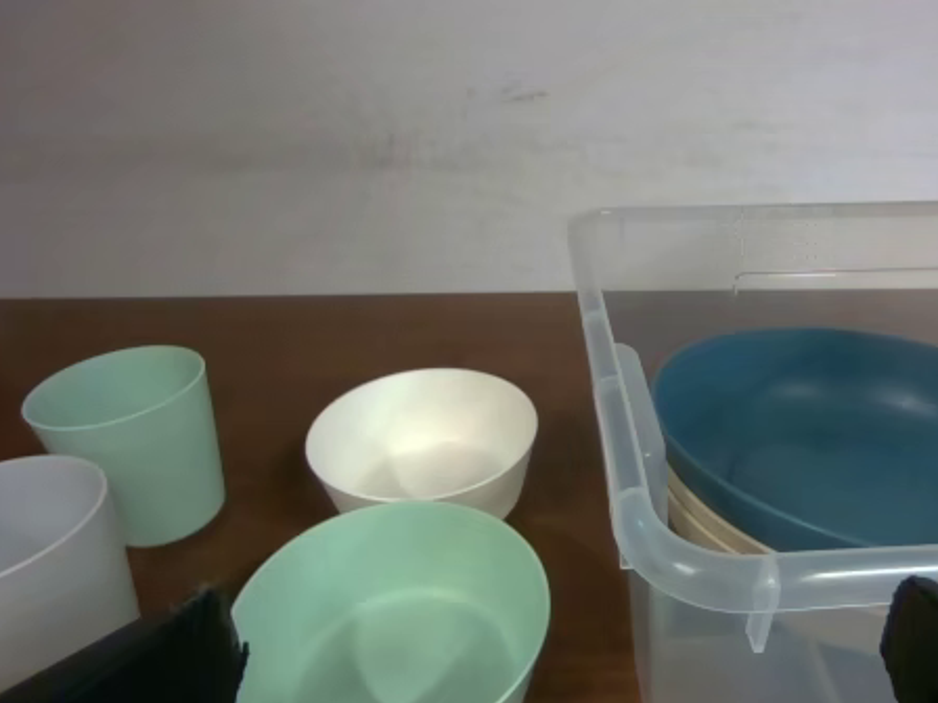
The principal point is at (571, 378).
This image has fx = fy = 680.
What are the camera-frame x, y, z coordinates of the pale green cup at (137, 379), in inches? The axes are x right, y up, z backward.
-9.0, 0.0, -13.9
